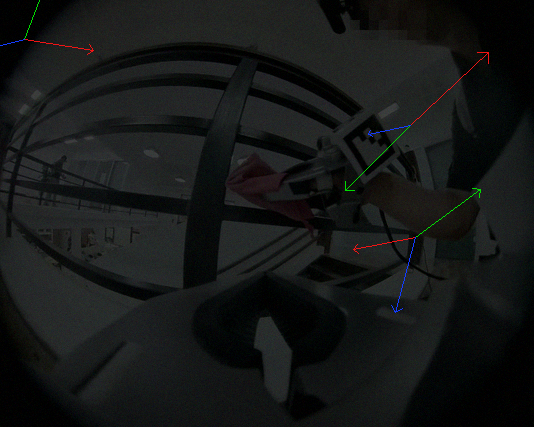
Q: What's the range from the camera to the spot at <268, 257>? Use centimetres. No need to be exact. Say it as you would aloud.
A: One hundred fifty-nine centimetres.
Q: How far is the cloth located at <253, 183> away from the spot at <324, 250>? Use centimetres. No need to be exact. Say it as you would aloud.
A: Two hundred two centimetres.
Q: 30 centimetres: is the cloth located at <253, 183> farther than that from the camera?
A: No.
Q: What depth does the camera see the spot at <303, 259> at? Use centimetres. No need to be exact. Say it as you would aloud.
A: One hundred seventy-four centimetres.
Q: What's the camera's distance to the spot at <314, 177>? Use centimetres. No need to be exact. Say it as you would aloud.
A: Sixteen centimetres.
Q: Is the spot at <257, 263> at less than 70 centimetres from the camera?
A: No.
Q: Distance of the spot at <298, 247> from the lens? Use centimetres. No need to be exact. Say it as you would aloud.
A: One hundred seventy-four centimetres.
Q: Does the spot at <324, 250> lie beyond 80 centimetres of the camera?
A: Yes.
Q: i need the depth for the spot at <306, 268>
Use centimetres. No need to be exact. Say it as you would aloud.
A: One hundred seventy-one centimetres.
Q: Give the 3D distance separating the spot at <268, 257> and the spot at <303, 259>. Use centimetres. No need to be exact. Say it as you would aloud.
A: Fifty-six centimetres.
